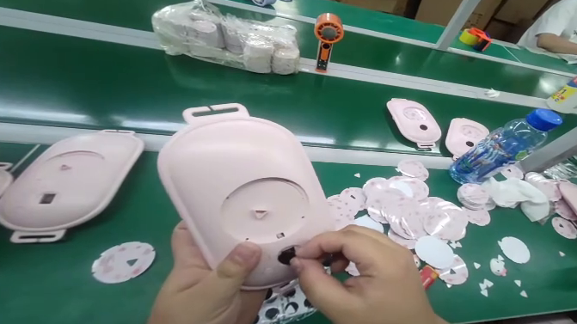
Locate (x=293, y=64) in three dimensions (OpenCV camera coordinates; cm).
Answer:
(1.2, -28.1, 60.4)

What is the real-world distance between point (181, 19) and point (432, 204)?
0.642 meters

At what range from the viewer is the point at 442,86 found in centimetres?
64.9

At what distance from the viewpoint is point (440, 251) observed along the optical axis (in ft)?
1.127

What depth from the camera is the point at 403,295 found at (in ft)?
0.519

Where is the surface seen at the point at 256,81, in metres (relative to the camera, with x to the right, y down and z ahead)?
(-0.069, -0.246, 0.669)

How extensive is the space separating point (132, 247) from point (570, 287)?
1.953 feet

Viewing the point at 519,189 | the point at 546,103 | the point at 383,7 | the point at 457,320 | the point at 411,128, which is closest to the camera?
the point at 457,320

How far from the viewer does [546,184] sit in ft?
1.348

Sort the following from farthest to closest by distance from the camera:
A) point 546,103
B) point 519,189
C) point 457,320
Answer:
point 546,103 > point 519,189 > point 457,320

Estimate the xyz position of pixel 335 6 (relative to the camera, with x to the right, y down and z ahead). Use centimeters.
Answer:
(16.8, -76.3, 97.3)

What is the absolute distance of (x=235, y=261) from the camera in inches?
7.58

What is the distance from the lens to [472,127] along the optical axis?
498 mm

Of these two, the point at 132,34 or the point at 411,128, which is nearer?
the point at 411,128

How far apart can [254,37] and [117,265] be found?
0.539m

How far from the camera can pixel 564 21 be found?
99.2cm

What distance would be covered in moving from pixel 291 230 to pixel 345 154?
28.4cm

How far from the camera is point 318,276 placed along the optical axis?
189mm

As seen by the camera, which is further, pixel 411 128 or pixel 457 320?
pixel 411 128

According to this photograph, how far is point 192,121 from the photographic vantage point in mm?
209

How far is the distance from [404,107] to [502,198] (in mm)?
309

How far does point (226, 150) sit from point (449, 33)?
39.39 inches
